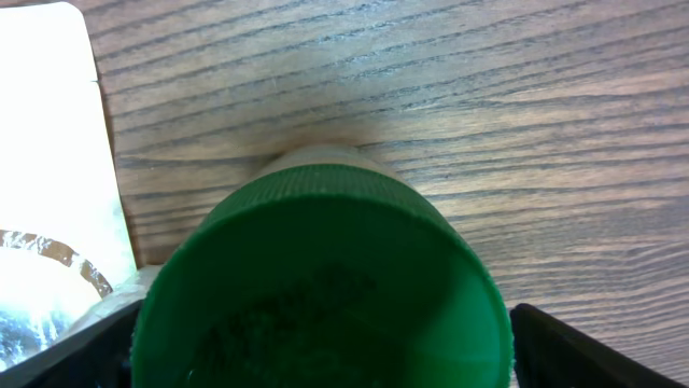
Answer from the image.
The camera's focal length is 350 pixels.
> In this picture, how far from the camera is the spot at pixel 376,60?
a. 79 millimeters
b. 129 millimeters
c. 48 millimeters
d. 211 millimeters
b
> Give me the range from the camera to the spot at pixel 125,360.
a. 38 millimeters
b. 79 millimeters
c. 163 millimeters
b
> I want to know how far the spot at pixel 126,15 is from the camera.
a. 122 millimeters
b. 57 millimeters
a
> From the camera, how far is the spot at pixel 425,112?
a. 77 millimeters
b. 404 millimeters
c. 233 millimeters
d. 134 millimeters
d
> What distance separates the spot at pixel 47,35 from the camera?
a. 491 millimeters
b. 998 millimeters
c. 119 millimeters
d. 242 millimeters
c
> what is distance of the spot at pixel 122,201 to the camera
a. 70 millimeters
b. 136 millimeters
b
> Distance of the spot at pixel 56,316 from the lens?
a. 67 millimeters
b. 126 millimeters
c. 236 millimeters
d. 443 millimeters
b
